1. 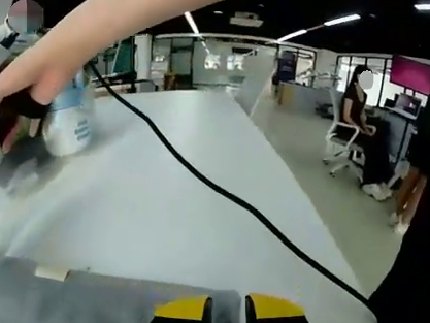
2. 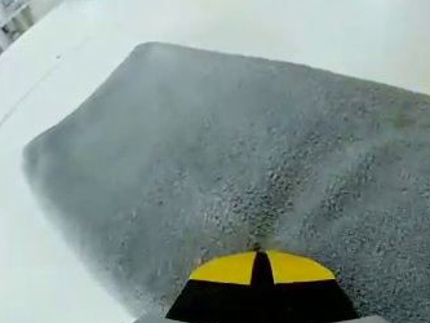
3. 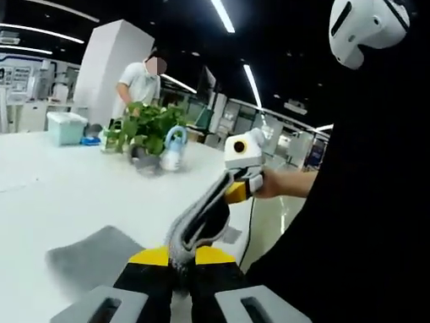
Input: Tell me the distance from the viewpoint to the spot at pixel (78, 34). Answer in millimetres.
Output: ~2698 millimetres
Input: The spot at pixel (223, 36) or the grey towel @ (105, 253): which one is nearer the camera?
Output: The grey towel @ (105, 253)
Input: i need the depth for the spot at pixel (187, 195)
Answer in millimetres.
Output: ~619 millimetres
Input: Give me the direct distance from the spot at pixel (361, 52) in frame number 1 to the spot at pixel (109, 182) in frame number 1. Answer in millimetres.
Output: ~6565 millimetres
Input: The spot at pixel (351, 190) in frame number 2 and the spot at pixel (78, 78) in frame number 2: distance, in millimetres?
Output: ~329 millimetres
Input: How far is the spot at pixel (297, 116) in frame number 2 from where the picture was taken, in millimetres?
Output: ~155 millimetres
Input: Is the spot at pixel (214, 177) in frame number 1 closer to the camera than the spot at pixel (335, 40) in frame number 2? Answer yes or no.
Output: No
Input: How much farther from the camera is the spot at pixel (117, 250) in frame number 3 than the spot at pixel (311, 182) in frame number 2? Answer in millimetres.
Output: 143 millimetres
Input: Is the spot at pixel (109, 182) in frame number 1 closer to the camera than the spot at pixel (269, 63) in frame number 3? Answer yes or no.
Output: Yes
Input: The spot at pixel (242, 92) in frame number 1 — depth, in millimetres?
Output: ~1022 millimetres
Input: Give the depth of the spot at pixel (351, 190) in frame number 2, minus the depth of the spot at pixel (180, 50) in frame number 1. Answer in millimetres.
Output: -5592 millimetres
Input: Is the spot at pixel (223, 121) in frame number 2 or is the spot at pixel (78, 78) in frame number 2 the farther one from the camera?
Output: The spot at pixel (78, 78) in frame number 2
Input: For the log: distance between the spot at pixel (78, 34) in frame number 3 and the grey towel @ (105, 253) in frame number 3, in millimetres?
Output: ~5367 millimetres
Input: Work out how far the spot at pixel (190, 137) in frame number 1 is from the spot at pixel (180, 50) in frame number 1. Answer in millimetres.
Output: ~6215 millimetres
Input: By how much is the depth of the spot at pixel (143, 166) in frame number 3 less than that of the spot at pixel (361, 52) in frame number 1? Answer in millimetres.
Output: 3759 millimetres
